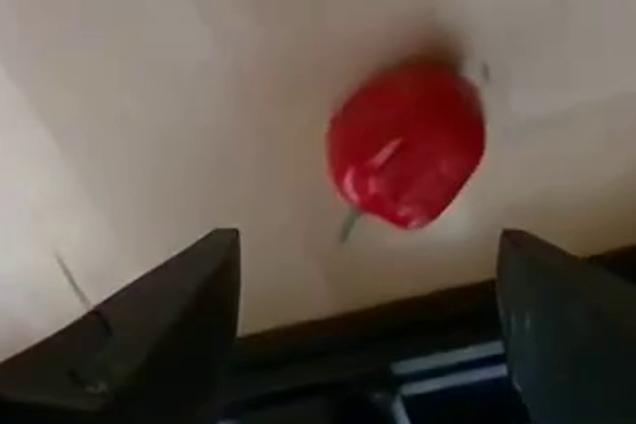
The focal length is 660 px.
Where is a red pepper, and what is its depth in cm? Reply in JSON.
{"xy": [406, 147], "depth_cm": 13.8}
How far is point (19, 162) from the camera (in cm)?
16.1
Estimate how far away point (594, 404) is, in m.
0.076
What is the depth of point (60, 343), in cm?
6.6
